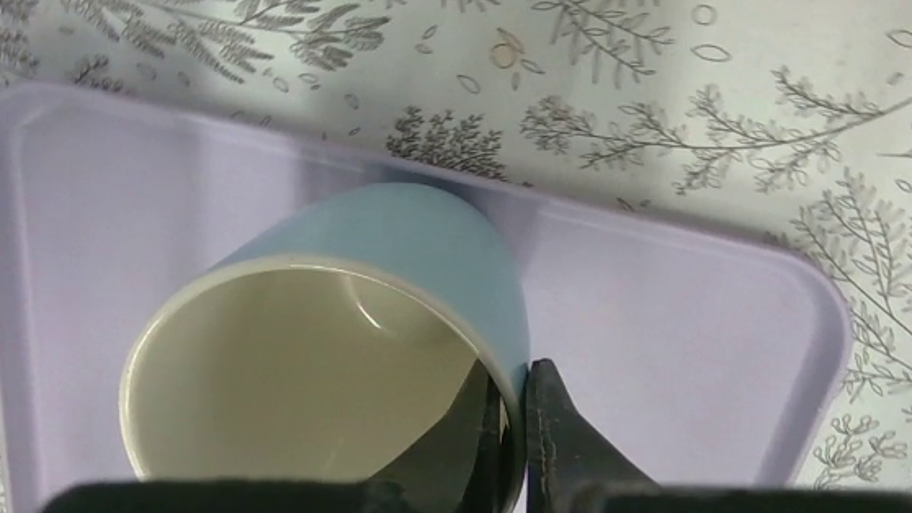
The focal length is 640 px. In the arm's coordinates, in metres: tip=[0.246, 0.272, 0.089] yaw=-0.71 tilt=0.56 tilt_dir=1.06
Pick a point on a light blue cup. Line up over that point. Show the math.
Light blue cup: pixel (340, 329)
Going straight down, the gripper lands at: (545, 276)
Error right in the picture ~ -0.057 m
Error up in the picture ~ -0.006 m
Picture right, in the arm's axes = (cos(yaw), sin(yaw)) = (cos(-0.71), sin(-0.71)) = (0.758, -0.652)
Picture up, in the arm's axes = (-sin(yaw), cos(yaw)) = (0.652, 0.758)
Move = error right * picture right + error up * picture up = -0.057 * (0.758, -0.652) + (-0.006) * (0.652, 0.758) = (-0.047, 0.033) m
New position = tip + move = (0.246, 0.272) + (-0.047, 0.033) = (0.199, 0.305) m
Distance to move = sqrt((-0.047)**2 + 0.033**2) = 0.057 m
Lined up to begin with (within 0.02 m)? 0.057 >= 0.02, so no
